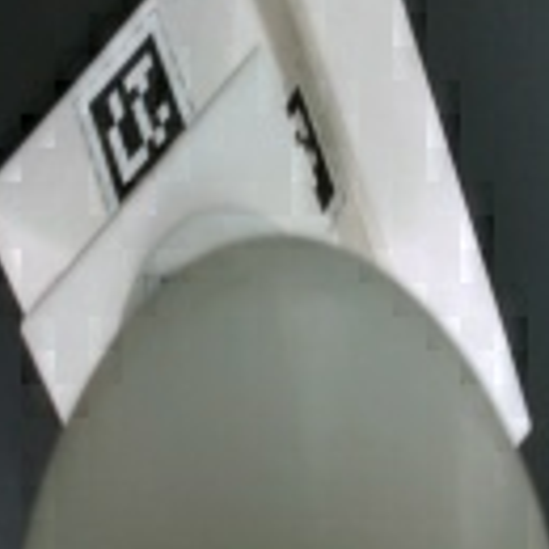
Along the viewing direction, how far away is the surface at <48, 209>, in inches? around 6.8 inches
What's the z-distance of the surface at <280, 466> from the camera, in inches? around 2.7 inches
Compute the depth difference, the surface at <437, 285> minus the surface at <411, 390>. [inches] around 4.2 inches
